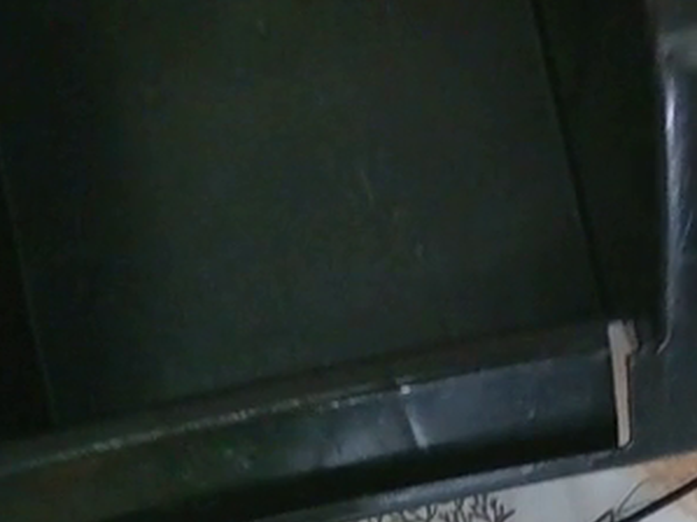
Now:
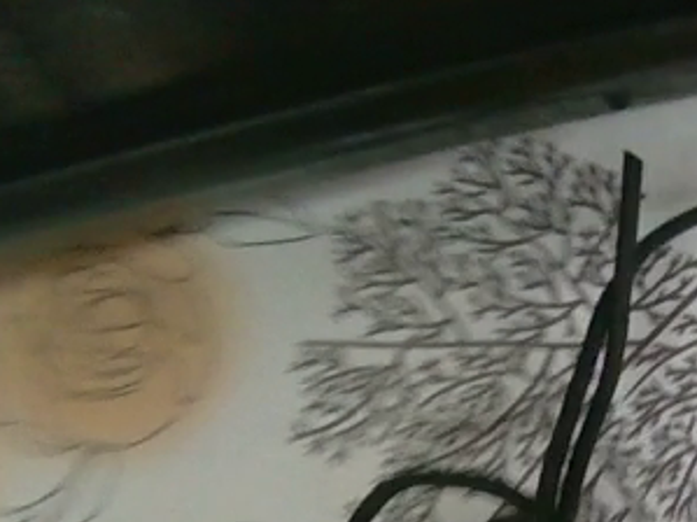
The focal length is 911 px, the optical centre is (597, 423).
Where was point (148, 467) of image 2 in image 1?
out of view
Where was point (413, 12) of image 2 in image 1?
[395, 464]
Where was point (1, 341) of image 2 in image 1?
out of view
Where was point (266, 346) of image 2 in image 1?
out of view
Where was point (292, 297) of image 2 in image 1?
out of view
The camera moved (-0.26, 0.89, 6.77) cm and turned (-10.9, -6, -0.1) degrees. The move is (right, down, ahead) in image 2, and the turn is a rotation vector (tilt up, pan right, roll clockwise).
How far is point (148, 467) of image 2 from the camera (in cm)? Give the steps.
Match in image 1: out of view, so can't triangulate
Estimated depth ≈ 10.3 cm
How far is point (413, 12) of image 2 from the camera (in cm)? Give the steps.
Match in image 1: (395, 464)
Lens distortion: small
Without the rotation = (395, 464) rotated by (10.9, 6, 0.1) degrees = (492, 290)
Parallax in y = 290 - 12 = 278 px
Pixels from centre = 290 - 423 = -133 px
Depth = (focal length · move down - pixels from centre · move ahead) / parallax = (911 · 0.89 - (-133) · 6.77) / 278 = (810.79 - (-900.41)) / 278 = 1711.2 / 278 = 6.2 cm
